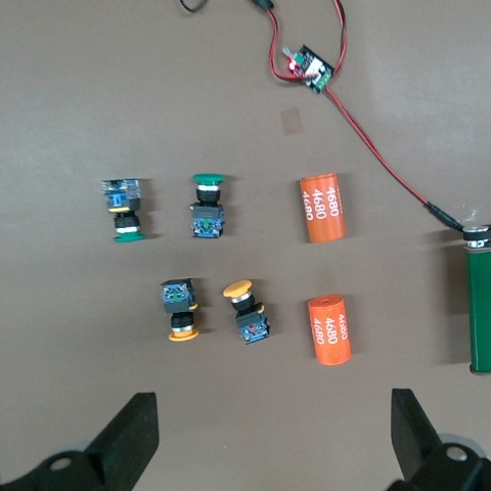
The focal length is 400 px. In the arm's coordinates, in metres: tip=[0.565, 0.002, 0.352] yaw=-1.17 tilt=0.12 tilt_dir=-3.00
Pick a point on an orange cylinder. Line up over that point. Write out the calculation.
Orange cylinder: pixel (320, 189)
Going straight down, the gripper lands at: (302, 239)
Offset right in the image ≈ 0.024 m
Offset up in the image ≈ 0.067 m
Image right, in the arm's axes = (cos(yaw), sin(yaw)) = (cos(-1.17), sin(-1.17)) = (0.390, -0.921)
Image up, in the arm's axes = (-sin(yaw), cos(yaw)) = (0.921, 0.390)
Move = offset right · image right + offset up · image up = 0.024 · (0.390, -0.921) + 0.067 · (0.921, 0.390) = (0.071, 0.004) m
Target = tip + move = (0.565, 0.002) + (0.071, 0.004) = (0.636, 0.006) m
Distance to move = √(0.071² + 0.004²) = 0.071 m
Lined up before the move (within 0.02 m)? 0.071 ≥ 0.02, so no
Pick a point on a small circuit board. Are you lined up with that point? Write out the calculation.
Small circuit board: pixel (306, 65)
Going straight down, the gripper lands at: (302, 239)
Offset right in the image ≈ 0.009 m
Offset up in the image ≈ 0.211 m
Image right, in the arm's axes = (cos(yaw), sin(yaw)) = (cos(-1.17), sin(-1.17)) = (0.390, -0.921)
Image up, in the arm's axes = (-sin(yaw), cos(yaw)) = (0.921, 0.390)
Move = offset right · image right + offset up · image up = 0.009 · (0.390, -0.921) + 0.211 · (0.921, 0.390) = (0.198, 0.074) m
Target = tip + move = (0.565, 0.002) + (0.198, 0.074) = (0.763, 0.076) m
Distance to move = √(0.198² + 0.074²) = 0.211 m
Lined up (within 0.02 m)? 0.211 ≥ 0.02, so no
